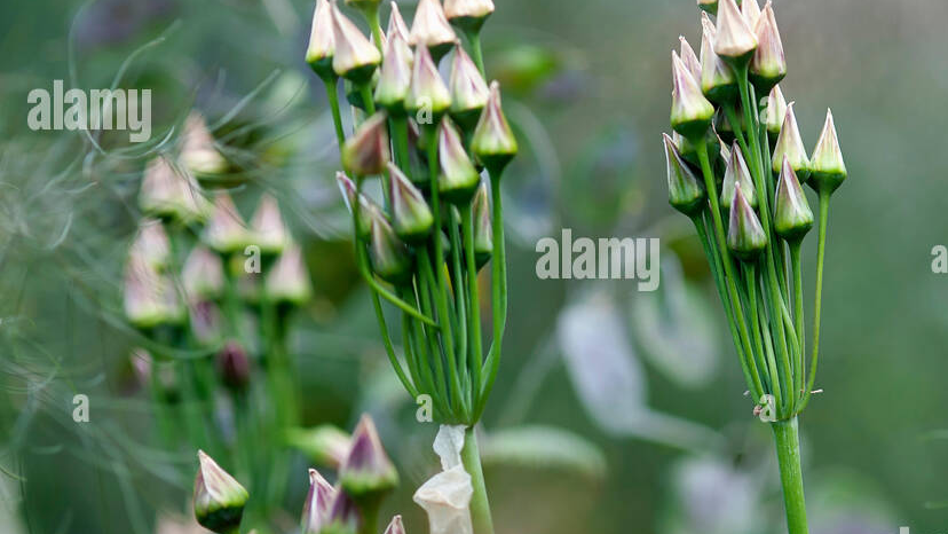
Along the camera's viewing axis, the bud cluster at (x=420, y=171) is 295 mm out.
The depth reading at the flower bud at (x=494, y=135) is 295 mm.
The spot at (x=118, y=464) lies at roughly 420 mm from the camera.
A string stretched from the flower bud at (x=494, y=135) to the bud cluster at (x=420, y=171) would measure 18 mm.
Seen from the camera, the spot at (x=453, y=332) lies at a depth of 301 mm.
